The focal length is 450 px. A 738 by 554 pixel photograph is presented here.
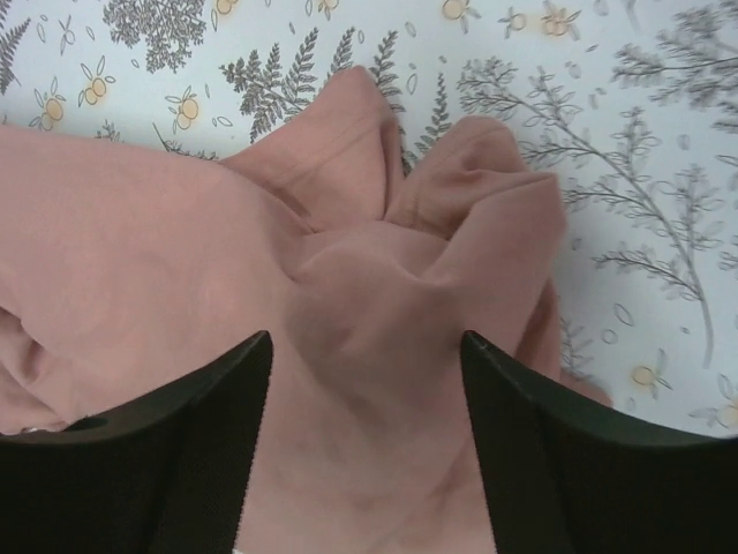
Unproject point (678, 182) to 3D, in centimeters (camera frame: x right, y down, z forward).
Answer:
(12.2, -3.9, 17.7)

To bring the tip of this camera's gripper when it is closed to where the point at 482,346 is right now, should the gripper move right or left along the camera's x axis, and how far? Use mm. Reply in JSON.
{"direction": "right", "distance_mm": 33}

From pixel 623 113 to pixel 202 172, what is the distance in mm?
177

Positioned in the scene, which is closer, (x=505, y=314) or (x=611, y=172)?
(x=505, y=314)

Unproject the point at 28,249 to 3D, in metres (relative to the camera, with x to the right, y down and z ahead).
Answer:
(-0.172, -0.016, 0.226)

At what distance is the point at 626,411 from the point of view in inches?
7.90

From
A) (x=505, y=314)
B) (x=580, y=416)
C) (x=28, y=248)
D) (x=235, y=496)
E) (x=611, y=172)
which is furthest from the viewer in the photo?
(x=28, y=248)

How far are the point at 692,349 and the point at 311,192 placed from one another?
17.7 cm

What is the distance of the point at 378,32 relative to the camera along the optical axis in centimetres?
19.9

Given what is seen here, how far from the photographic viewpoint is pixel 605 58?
17.5 centimetres

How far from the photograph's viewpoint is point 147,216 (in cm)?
20.9

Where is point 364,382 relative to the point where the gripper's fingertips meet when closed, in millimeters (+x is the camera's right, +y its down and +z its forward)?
(0, 18, 19)

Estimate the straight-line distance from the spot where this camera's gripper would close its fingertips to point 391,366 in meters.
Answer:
0.02

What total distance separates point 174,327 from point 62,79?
0.17 m

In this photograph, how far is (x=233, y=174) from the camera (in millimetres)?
198

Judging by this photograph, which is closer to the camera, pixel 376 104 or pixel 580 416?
pixel 580 416

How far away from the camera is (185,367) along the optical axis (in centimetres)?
21.2

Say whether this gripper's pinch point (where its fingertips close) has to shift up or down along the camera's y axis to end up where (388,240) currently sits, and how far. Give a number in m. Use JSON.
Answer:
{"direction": "up", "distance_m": 0.035}

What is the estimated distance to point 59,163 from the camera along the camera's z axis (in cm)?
21.9

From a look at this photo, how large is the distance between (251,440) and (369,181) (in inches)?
4.71

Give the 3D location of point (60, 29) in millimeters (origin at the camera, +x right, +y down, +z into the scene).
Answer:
(-171, -140, 248)

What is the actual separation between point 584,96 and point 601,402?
0.13m

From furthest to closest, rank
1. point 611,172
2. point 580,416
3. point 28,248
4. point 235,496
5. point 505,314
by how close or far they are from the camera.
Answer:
point 28,248, point 611,172, point 505,314, point 235,496, point 580,416

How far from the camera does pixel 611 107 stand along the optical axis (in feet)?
0.58

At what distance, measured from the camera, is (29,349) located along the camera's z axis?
256mm
